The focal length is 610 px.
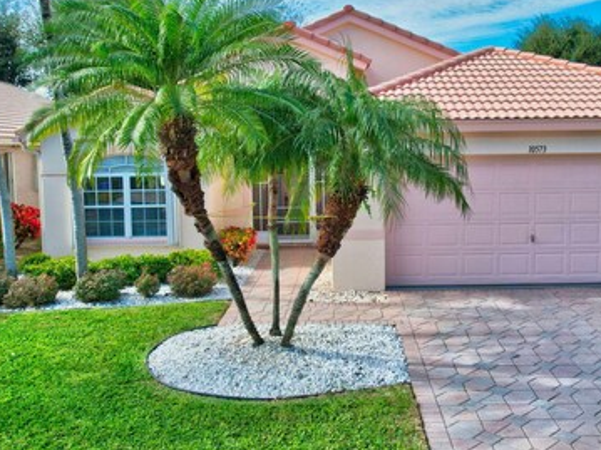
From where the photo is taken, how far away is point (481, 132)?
37.5 ft

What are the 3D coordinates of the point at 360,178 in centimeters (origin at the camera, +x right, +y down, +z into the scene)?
(73, -56, 726)

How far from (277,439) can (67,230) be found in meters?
10.5

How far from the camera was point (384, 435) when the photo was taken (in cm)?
598

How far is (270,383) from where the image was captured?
733cm

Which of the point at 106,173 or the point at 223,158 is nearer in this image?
the point at 223,158

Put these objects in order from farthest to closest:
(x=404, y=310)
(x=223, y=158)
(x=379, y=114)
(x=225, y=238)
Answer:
(x=225, y=238) > (x=404, y=310) > (x=223, y=158) > (x=379, y=114)

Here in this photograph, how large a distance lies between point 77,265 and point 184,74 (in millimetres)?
6215

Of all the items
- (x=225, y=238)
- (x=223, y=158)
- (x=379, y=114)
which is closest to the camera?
(x=379, y=114)

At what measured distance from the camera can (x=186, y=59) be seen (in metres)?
7.24

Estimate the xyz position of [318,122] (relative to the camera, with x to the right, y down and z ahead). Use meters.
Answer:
(0.22, -1.18, 6.98)

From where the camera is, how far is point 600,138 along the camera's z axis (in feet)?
37.4

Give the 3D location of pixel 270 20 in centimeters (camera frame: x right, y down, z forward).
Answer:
(-38, -262, 774)

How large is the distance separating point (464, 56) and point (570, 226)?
4813 mm

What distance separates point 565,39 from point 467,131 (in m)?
33.2

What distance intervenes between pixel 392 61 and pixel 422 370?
43.6 ft

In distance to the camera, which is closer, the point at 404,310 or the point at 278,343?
the point at 278,343

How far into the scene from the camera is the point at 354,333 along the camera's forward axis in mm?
9081

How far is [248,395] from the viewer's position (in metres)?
7.04

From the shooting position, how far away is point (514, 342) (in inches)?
341

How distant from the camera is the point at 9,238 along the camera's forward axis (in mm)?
12795

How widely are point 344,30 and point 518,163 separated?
912cm

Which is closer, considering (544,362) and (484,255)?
(544,362)
